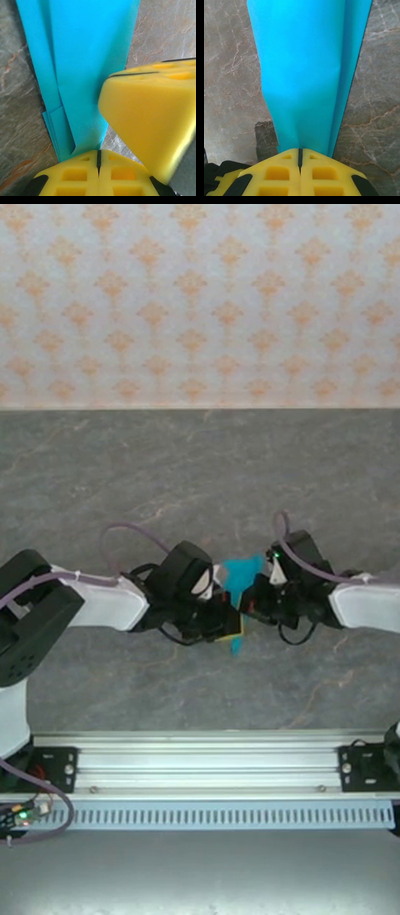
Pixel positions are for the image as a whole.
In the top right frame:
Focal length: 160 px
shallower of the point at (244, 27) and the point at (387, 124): the point at (387, 124)
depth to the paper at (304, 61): 7.4 cm
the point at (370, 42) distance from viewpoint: 6.4 cm
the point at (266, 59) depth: 9.1 cm
